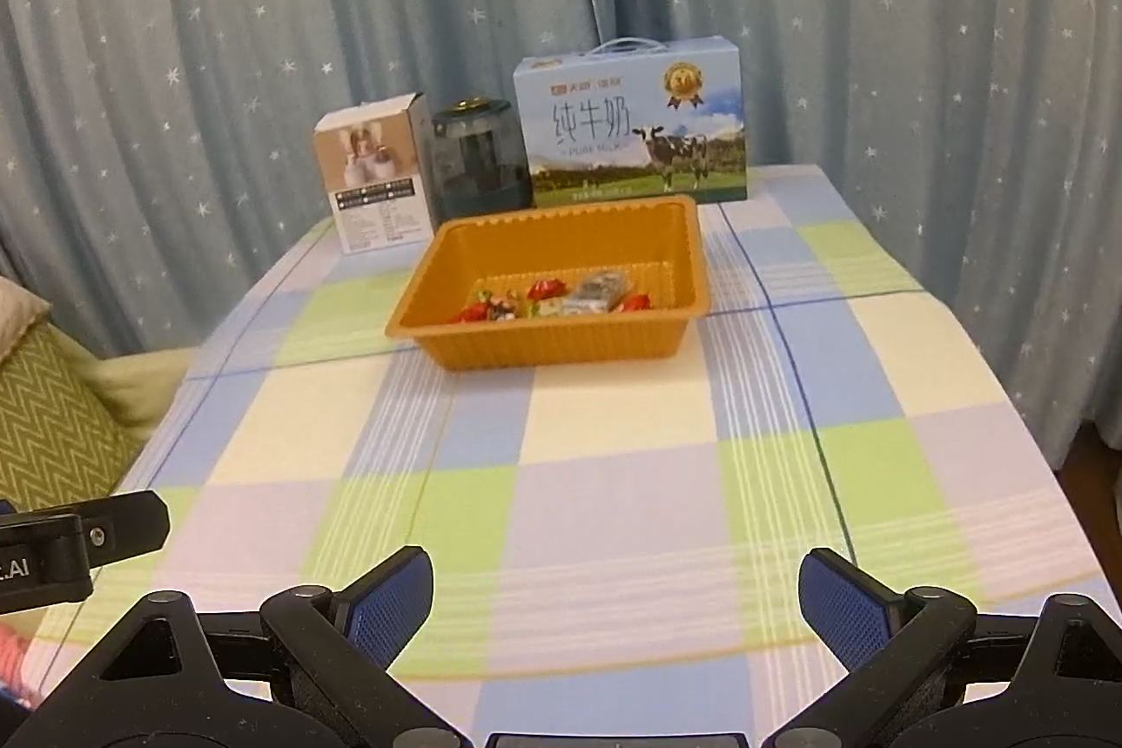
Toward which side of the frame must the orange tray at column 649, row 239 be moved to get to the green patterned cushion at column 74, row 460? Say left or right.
left
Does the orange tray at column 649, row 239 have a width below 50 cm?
Yes
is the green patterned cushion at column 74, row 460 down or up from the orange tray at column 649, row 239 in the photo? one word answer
down
